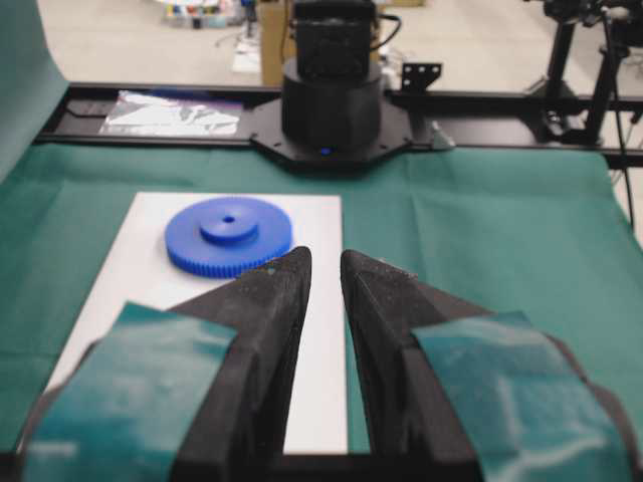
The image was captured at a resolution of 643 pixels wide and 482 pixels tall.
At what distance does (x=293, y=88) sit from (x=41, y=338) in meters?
0.369

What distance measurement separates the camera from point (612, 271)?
0.570 meters

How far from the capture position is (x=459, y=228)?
624mm

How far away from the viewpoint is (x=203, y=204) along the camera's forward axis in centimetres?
61.1

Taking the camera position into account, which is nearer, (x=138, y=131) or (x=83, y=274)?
(x=83, y=274)

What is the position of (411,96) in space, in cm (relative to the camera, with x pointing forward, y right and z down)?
(86.7, 13.8, -19.0)

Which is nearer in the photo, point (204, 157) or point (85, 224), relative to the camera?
point (85, 224)

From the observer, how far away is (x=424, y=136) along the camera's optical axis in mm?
779

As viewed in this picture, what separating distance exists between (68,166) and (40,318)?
0.878 feet

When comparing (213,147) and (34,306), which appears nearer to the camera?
(34,306)

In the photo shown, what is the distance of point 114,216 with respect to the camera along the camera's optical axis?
0.626 meters

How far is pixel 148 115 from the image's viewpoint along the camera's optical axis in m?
0.819

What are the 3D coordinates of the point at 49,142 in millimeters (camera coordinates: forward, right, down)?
(760, -310, -113)

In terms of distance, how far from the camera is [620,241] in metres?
0.615

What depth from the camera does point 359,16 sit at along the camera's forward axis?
0.640 m

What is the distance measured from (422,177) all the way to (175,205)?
271mm

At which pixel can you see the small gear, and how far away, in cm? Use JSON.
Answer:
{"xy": [229, 236], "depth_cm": 55.6}

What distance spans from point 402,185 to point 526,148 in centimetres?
17.1
